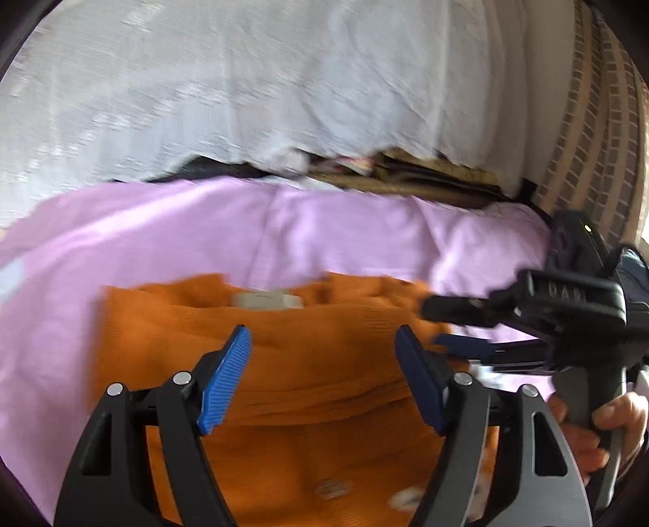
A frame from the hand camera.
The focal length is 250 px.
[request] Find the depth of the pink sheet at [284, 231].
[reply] 12.9 inches
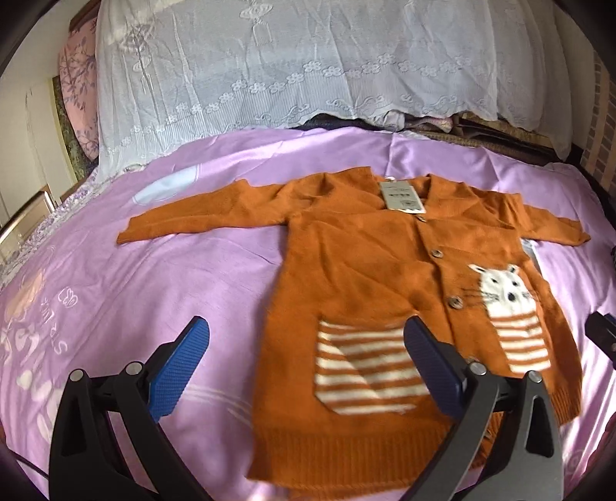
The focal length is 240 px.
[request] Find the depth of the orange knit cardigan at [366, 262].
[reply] 9.0 inches
